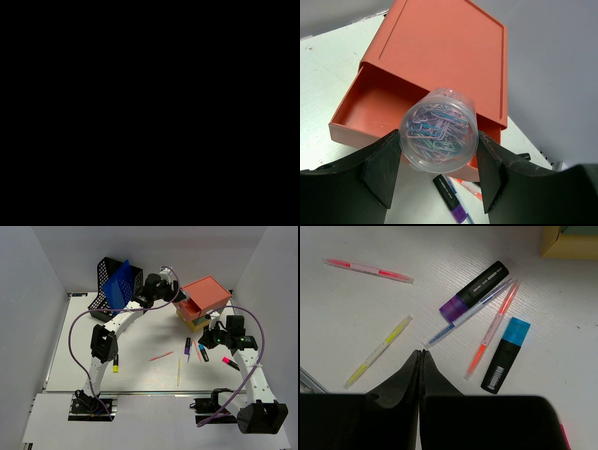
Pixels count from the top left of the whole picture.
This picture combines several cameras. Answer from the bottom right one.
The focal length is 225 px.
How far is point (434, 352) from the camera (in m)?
0.328
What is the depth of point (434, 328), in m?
0.328
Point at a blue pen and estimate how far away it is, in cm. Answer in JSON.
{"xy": [468, 312], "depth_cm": 31.2}
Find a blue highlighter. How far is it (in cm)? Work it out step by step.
Position in the image: (506, 354)
Edge pixels: (495, 351), (514, 360)
Size in the image = sqrt((514 - 495)^2 + (360 - 351)^2) = 21 px
Physical size: about 2.6 cm
Depth = focal length * physical size / size in the image = 225 * 2.6 / 21 = 27.9 cm
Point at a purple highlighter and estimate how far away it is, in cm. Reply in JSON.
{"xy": [474, 291], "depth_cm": 30.3}
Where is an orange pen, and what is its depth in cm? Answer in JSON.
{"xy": [493, 326], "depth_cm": 30.6}
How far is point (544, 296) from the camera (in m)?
0.299
